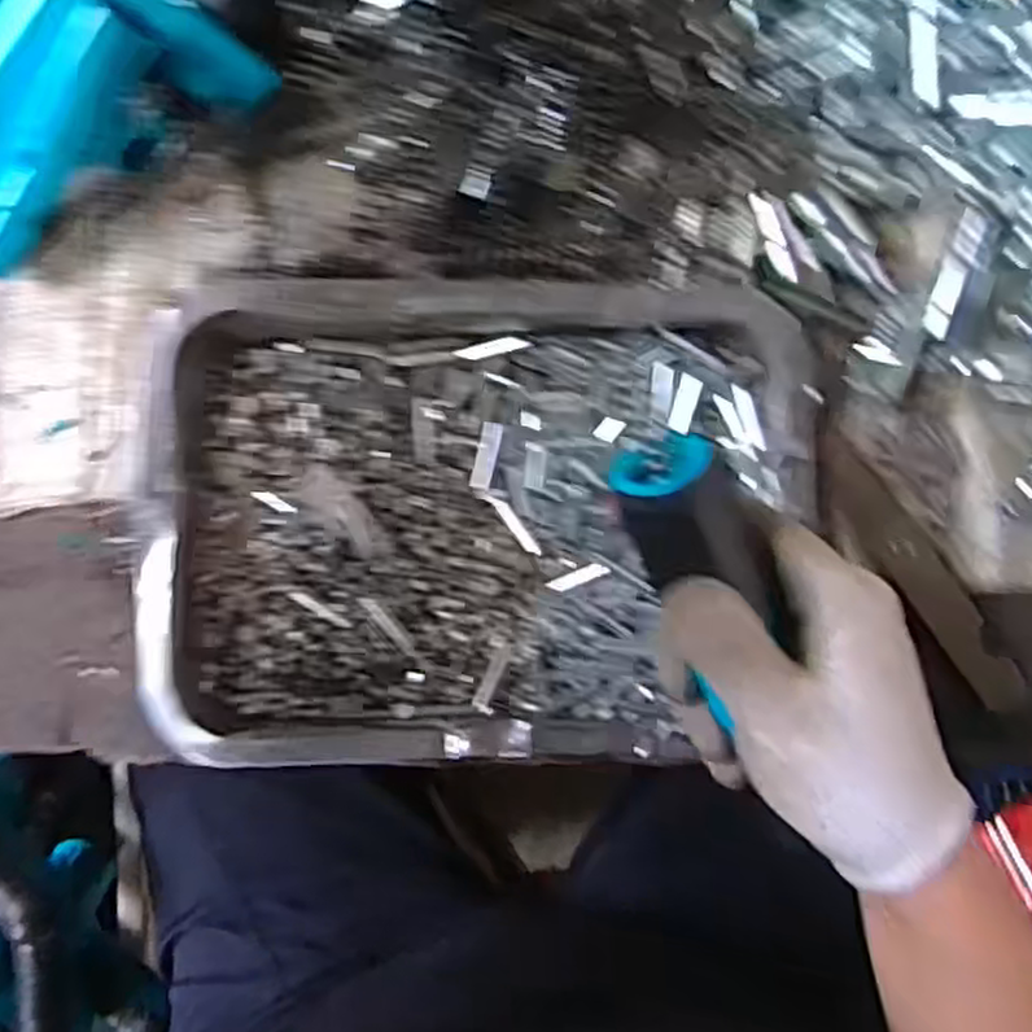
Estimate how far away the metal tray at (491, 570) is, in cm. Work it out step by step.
Edge pixels: (131, 514), (816, 514)
Real span ≈ 27.0 cm
Apparent span = 816 - 131 = 685 px
Focal length ≈ 930 px
Distance = focal length · real span / apparent span = 930 · 27.0 / 685 = 36.7 cm
